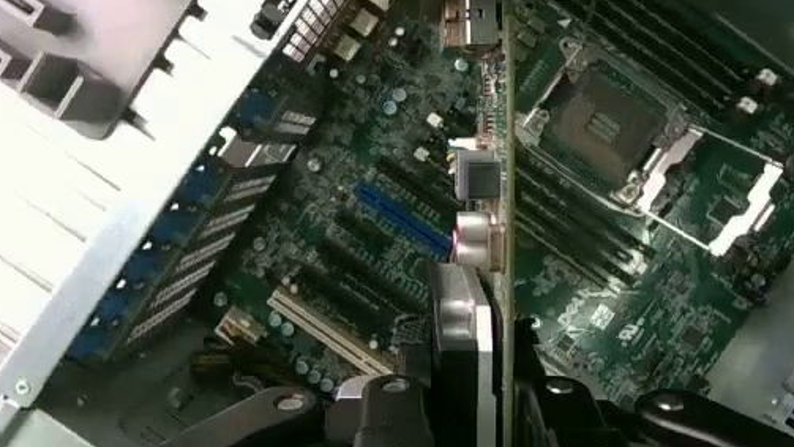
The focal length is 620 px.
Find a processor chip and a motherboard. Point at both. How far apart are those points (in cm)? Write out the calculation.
Processor chip: pixel (605, 123), depth ≈ 37.8 cm
Motherboard: pixel (671, 187), depth ≈ 37.9 cm
Gap across the image ≈ 5.6 cm
Depth gap = 37.9 − 37.8 = 0.1 cm
Distance = √(gap across the image² + depth gap²) = √(5.6² + 0.1²) = 5.6 cm
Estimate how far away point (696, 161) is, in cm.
38.0
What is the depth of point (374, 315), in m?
0.38
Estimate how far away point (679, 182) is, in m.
0.38
